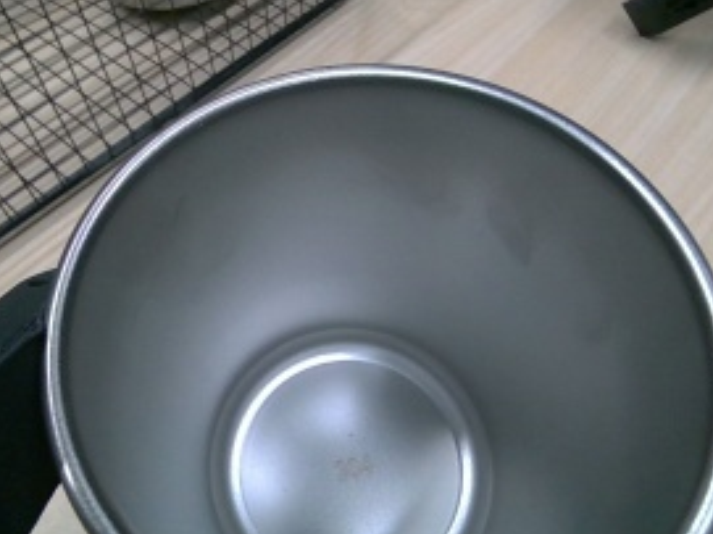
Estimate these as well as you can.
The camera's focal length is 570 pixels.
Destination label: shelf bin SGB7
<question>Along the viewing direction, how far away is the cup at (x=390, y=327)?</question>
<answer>~0.12 meters</answer>
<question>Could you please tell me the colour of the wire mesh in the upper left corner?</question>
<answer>The wire mesh is black.</answer>
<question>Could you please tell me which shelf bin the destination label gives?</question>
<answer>The label gives shelf bin SGB7.</answer>
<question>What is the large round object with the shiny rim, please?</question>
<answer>It appears to be an empty metal cup or similar container, seen from above.</answer>
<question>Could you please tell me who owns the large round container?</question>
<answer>I'm sorry, but I can't tell from the photo who owns it.</answer>
